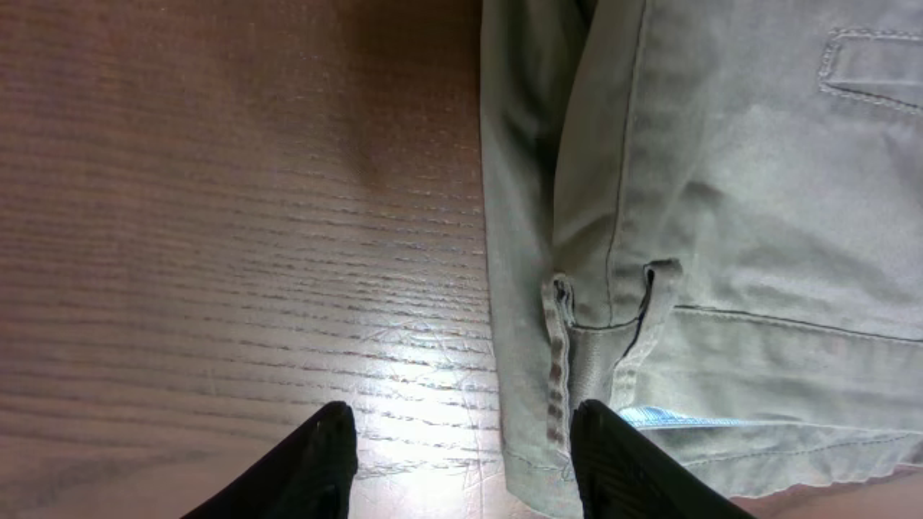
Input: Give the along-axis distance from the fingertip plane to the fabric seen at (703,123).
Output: 7.1 cm
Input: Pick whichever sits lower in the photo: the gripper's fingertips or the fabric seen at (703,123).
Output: The gripper's fingertips
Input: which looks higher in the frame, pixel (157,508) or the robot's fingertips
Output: The robot's fingertips
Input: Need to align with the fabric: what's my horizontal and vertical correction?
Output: Right by 7.1 cm and up by 4.8 cm
